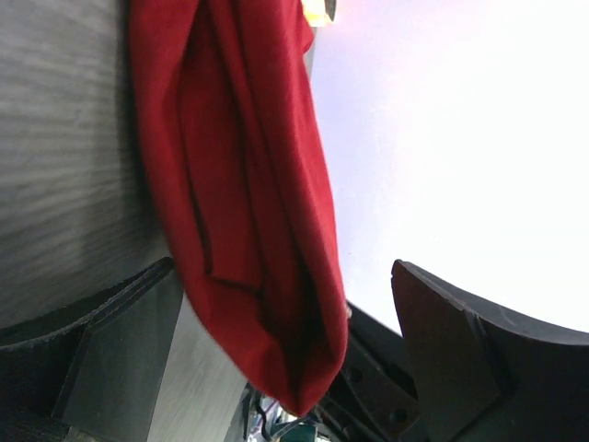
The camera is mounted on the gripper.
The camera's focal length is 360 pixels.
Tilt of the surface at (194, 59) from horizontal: 81°
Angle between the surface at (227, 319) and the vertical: 27°
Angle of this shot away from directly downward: 84°
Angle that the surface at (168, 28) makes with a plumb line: 34°
